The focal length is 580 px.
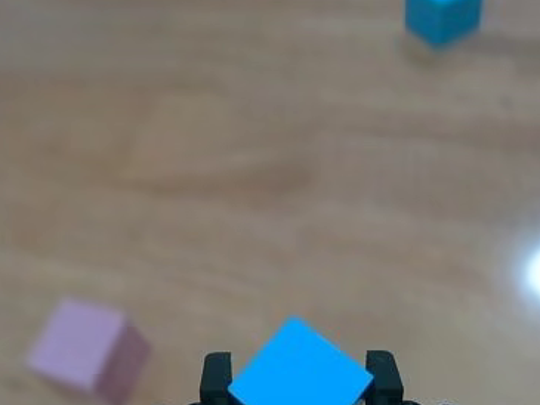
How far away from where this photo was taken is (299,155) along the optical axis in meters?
0.295

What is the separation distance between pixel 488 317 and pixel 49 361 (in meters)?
0.168

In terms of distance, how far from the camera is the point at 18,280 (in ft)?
0.906

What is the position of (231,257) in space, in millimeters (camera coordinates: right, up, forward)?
(-18, -25, 263)

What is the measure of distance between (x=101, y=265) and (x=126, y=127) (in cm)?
9.3

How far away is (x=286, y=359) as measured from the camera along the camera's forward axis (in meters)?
0.164

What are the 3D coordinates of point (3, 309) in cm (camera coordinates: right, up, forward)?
(-12.4, -5.0, 26.7)

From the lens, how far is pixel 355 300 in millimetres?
240

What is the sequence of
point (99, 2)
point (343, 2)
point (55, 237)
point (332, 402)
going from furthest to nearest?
point (99, 2) → point (343, 2) → point (55, 237) → point (332, 402)

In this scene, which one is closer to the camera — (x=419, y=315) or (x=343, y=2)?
(x=419, y=315)

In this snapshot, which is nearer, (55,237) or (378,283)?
(378,283)

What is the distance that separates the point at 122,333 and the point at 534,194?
0.185 metres

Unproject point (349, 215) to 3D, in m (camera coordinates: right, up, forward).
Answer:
(0.036, -0.006, 0.267)

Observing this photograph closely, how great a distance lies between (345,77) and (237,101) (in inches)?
2.43

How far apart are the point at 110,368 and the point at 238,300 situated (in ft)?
0.202

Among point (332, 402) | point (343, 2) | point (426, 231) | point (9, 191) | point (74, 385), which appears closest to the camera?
point (332, 402)

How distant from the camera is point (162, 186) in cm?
29.8

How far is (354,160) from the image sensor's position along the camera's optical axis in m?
0.287

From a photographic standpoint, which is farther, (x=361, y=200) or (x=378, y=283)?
(x=361, y=200)

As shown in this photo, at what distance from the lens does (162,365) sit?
0.236 metres

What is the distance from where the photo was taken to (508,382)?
0.209 meters

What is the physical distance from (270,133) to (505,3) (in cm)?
16.1

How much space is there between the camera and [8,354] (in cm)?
25.2
